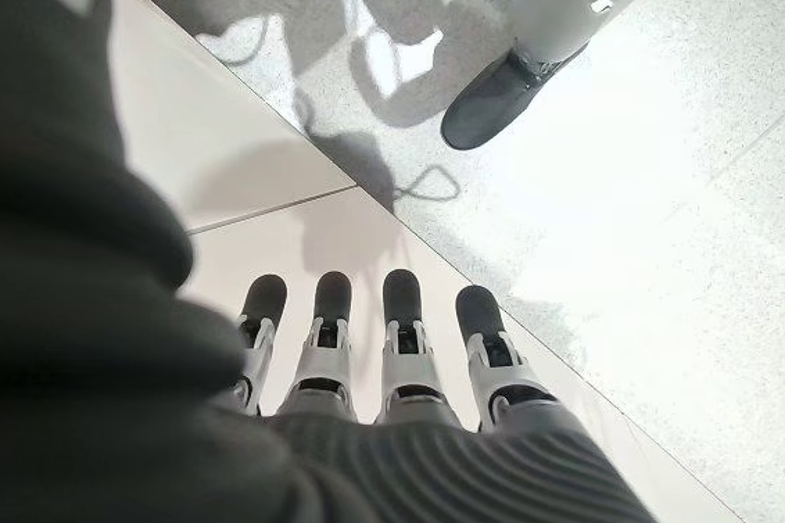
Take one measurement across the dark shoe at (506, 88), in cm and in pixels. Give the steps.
Real span ~ 6.3 cm
Opposite edges: (486, 68), (525, 107)
Span in pixels = sqrt((525 - 486)**2 + (107 - 68)**2) = 55 px
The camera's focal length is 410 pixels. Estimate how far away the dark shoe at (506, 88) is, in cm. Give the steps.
Distance from the camera = focal length * real span / span in pixels = 410 * 6.3 / 55 = 47.0 cm
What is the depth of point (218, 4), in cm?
53.2
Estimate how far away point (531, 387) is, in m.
0.088
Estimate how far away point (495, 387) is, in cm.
9.1
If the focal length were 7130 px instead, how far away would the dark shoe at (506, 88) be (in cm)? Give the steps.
Distance from the camera = focal length * real span / span in pixels = 7130 * 6.3 / 55 = 816.7 cm
